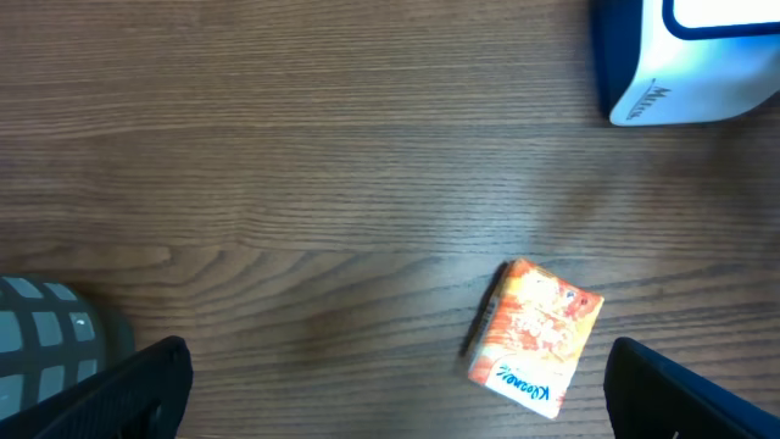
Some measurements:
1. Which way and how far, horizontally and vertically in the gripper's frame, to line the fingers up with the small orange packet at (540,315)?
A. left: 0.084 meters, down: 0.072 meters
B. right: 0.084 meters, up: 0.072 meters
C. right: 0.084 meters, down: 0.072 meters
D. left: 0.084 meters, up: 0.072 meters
C. right: 0.084 meters, down: 0.072 meters
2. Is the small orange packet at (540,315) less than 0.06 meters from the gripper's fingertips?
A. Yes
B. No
B. No
